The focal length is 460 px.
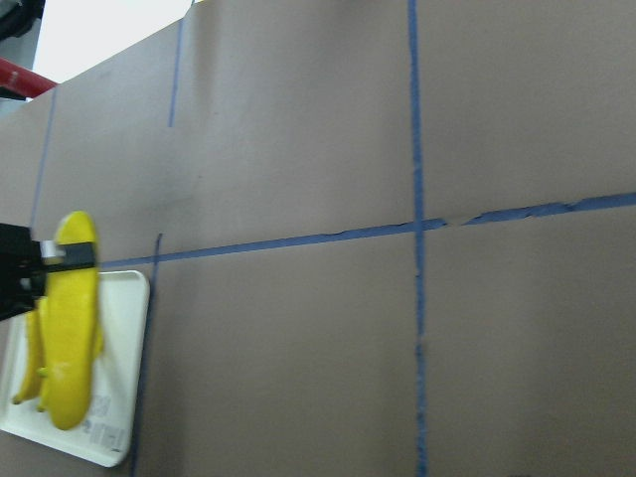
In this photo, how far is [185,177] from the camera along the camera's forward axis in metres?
0.67

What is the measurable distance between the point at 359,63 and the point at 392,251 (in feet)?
0.75

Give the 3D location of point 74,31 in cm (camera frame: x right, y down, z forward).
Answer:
(-65.4, -54.9, 122.1)

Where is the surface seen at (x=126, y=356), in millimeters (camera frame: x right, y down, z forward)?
(-275, 170, 656)

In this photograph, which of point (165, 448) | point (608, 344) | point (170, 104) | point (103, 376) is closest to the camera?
point (608, 344)

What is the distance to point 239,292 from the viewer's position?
0.56 meters

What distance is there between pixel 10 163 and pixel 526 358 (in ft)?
3.65

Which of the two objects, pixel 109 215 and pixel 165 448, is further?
pixel 109 215

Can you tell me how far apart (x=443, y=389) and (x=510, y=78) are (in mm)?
291

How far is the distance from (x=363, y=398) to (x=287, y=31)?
46.5cm

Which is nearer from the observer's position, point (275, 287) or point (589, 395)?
point (589, 395)

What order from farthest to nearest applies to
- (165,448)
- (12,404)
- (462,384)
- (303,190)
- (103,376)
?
(12,404) → (103,376) → (165,448) → (303,190) → (462,384)

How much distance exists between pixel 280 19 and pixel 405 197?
0.33 meters

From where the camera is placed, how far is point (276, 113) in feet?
1.93

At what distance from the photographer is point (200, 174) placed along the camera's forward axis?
0.65 meters

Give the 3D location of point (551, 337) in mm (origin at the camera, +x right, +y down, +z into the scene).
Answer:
(185, 80, 367)

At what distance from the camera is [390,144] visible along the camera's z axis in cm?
48.5

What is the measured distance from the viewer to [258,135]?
1.958 feet

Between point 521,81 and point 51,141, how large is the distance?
0.89m

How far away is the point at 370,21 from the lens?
53.2 cm

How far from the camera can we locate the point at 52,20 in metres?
1.32

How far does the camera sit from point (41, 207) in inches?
35.40

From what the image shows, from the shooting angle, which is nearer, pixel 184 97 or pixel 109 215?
pixel 184 97
